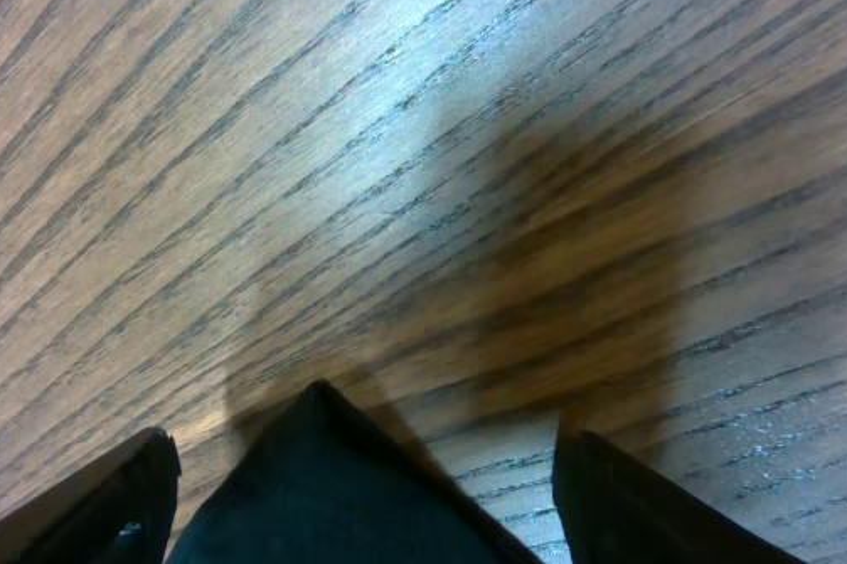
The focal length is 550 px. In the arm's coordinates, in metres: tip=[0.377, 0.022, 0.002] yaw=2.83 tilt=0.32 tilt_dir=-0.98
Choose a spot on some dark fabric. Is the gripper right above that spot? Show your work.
Dark fabric: pixel (327, 497)
Going straight down, the gripper lands at: (381, 423)
Offset right in the image: about -0.009 m
Offset up in the image: about -0.017 m
Image right, in the arm's axes = (cos(yaw), sin(yaw)) = (cos(2.83), sin(2.83)) = (-0.952, 0.307)
Image up, in the arm's axes = (-sin(yaw), cos(yaw)) = (-0.307, -0.952)
Move = offset right * image right + offset up * image up = -0.009 * (-0.952, 0.307) + (-0.017) * (-0.307, -0.952) = (0.014, 0.013) m
Target = tip + move = (0.377, 0.022) + (0.014, 0.013) = (0.391, 0.035) m
Length of the move = sqrt(0.014^2 + 0.013^2) = 0.019 m
Lined up (within 0.02 m)? 0.019 < 0.02, so yes
